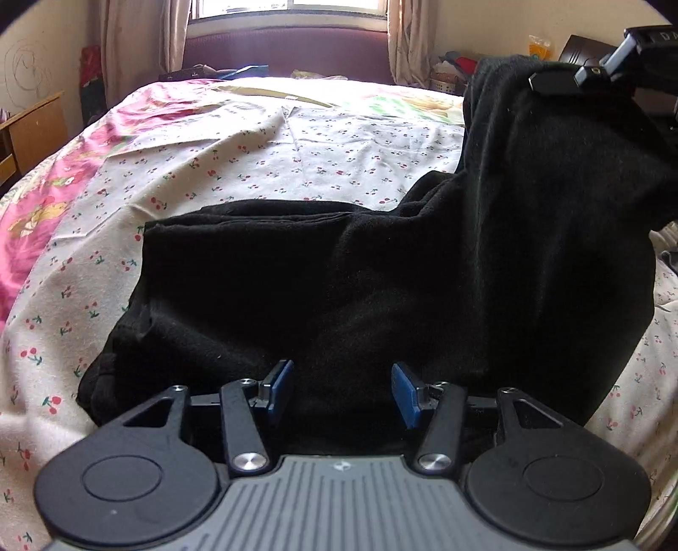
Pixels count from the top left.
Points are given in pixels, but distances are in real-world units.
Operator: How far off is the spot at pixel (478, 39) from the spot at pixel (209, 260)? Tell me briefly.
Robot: Looks like 251.0 centimeters.
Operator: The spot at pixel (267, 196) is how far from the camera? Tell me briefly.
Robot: The camera is 30.4 centimeters from the spot at pixel (267, 196).
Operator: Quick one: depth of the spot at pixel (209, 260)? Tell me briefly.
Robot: Approximately 16.5 centimeters.
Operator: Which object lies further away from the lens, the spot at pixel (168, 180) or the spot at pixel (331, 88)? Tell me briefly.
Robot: The spot at pixel (331, 88), by depth.
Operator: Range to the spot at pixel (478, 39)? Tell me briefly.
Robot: The camera is 155.6 centimeters from the spot at pixel (478, 39).
